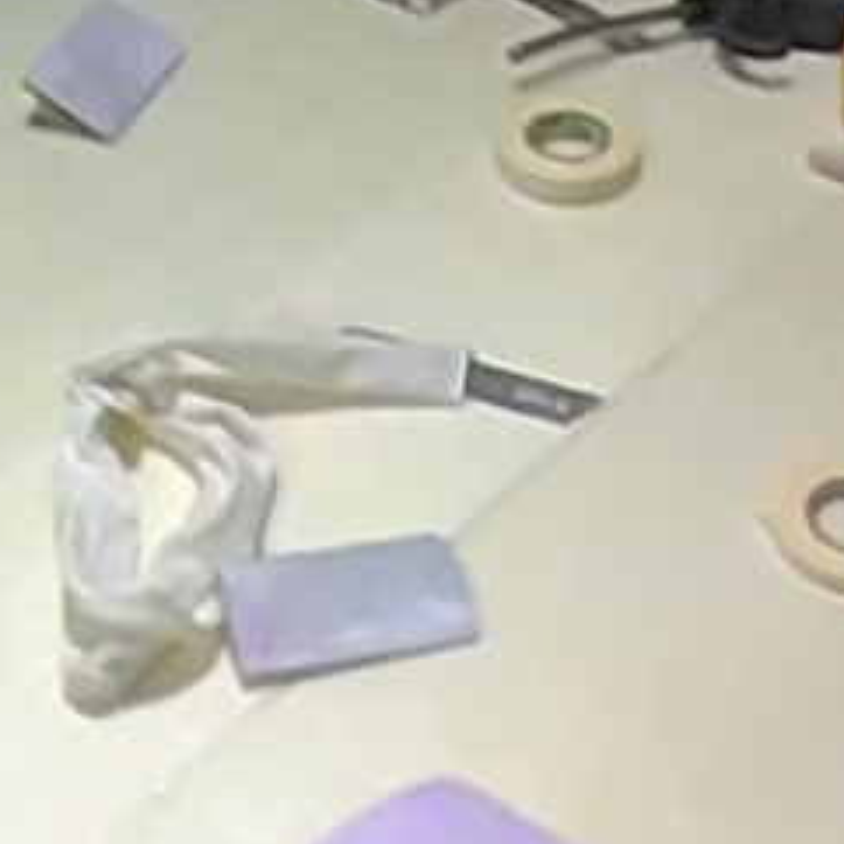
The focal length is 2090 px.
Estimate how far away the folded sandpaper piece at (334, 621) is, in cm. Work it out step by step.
Edge pixels: (225, 631), (468, 580)
Physical size ≈ 7.5 cm
Size in the image = √((468 - 225)² + (631 - 580)²) = 248 px
Distance from the camera = focal length × physical size / size in the image = 2090 × 7.5 / 248 = 63.2 cm
